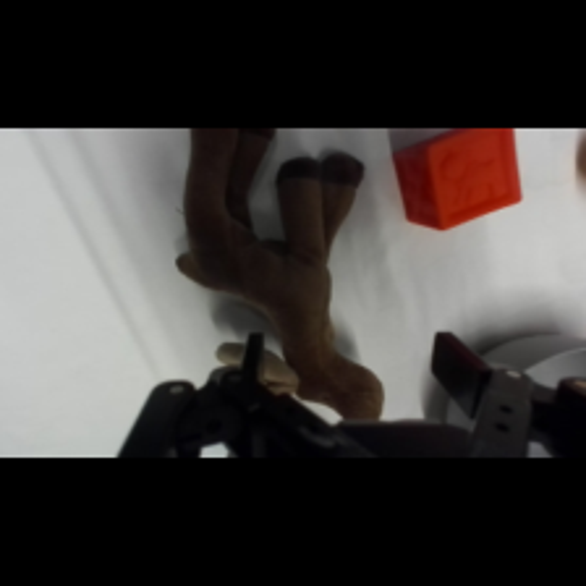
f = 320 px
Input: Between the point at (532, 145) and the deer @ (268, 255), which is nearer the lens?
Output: the deer @ (268, 255)
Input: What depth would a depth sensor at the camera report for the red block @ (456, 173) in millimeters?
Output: 198 mm
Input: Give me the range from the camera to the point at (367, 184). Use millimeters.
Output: 245 mm
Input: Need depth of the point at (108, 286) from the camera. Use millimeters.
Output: 250 mm
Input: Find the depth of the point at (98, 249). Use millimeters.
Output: 241 mm
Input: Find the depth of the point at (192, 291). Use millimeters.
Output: 258 mm
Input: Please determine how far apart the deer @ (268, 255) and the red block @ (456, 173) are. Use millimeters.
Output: 129 mm
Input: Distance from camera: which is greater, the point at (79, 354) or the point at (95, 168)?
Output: the point at (79, 354)
